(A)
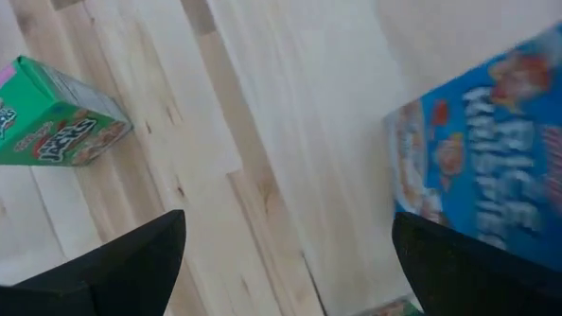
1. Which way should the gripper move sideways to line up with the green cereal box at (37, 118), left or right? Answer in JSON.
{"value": "left"}
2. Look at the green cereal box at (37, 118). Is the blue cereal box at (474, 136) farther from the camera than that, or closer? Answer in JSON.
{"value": "closer"}
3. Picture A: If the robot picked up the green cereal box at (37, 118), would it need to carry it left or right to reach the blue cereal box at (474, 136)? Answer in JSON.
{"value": "right"}
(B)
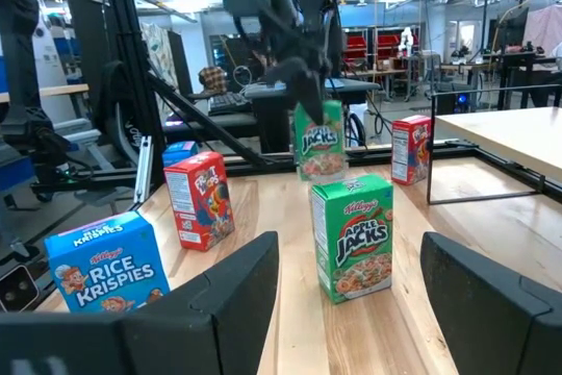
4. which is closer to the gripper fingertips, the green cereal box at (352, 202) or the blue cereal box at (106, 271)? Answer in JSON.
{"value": "green cereal box"}
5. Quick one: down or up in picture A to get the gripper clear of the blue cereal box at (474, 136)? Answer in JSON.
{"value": "down"}
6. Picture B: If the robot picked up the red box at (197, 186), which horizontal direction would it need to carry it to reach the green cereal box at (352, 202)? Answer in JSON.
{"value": "right"}
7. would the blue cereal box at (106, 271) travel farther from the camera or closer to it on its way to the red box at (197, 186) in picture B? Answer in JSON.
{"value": "farther"}
